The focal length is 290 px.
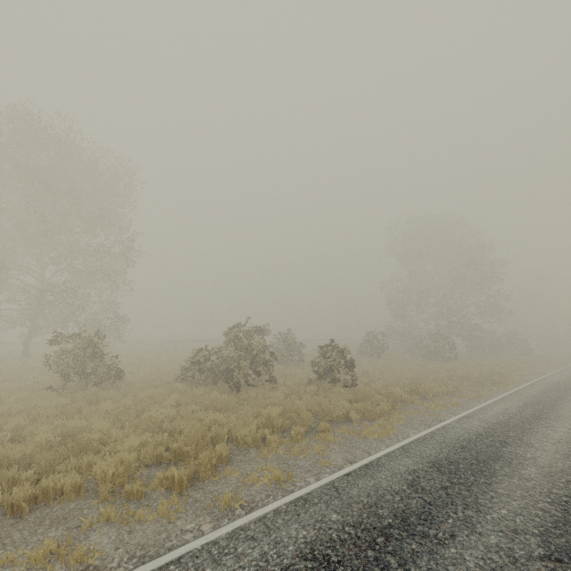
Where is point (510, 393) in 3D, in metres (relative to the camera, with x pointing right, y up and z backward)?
(11.25, -5.41, -14.26)

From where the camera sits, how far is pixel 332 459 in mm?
7078

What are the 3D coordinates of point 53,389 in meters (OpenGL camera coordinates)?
(-10.43, -4.66, -12.81)

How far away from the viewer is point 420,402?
1276cm

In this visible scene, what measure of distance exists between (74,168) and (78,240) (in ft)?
17.2

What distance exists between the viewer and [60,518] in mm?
4699

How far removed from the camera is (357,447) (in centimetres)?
780

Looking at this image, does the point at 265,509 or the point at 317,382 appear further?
the point at 317,382

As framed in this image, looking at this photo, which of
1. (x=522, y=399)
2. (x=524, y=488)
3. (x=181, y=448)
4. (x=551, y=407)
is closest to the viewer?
(x=524, y=488)

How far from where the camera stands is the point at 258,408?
33.3 ft

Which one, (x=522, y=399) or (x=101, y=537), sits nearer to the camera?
(x=101, y=537)

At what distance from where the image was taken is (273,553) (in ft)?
12.5

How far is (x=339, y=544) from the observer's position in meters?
3.97

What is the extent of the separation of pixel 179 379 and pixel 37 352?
67.9 feet

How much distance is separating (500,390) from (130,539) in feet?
60.8

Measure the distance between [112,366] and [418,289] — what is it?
34116 mm

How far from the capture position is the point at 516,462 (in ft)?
21.4

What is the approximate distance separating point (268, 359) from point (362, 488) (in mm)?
9422

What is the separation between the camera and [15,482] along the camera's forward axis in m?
5.69

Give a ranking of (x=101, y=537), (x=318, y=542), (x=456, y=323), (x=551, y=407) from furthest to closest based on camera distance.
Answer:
1. (x=456, y=323)
2. (x=551, y=407)
3. (x=101, y=537)
4. (x=318, y=542)

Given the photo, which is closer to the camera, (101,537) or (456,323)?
(101,537)
